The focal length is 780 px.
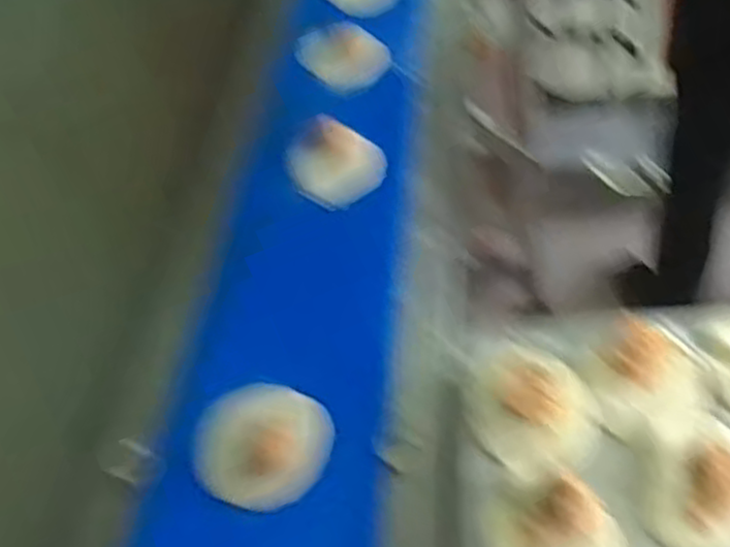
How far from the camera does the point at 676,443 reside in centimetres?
57.0

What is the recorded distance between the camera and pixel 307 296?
39.09 inches

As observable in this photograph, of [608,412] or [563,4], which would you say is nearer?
[608,412]

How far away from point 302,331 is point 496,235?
0.78m

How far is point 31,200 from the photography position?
2.829 ft

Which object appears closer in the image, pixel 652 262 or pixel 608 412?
pixel 608 412

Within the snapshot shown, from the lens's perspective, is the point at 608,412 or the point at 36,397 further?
the point at 36,397

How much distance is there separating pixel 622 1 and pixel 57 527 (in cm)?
198.9

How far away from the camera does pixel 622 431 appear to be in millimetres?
587

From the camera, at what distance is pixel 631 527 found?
54.3 cm

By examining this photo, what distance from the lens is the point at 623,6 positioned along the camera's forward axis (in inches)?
84.72

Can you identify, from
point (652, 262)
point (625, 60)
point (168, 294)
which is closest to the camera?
point (168, 294)

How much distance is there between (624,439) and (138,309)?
0.55 meters

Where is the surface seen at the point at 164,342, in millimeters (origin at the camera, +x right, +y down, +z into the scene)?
(-215, 74, 900)

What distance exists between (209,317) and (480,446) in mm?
439

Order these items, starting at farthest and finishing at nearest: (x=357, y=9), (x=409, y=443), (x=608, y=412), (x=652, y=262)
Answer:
(x=652, y=262)
(x=357, y=9)
(x=409, y=443)
(x=608, y=412)

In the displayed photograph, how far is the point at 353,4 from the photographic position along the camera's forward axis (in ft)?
3.59

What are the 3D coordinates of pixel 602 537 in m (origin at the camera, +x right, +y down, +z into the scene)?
(0.165, 0.183, 0.535)

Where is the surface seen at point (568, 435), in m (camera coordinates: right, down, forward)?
(0.158, 0.125, 0.597)

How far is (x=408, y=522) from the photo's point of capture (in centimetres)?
62.4

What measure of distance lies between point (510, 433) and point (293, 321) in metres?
0.43

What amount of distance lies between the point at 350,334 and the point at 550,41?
1510 mm

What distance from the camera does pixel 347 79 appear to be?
101.2 centimetres
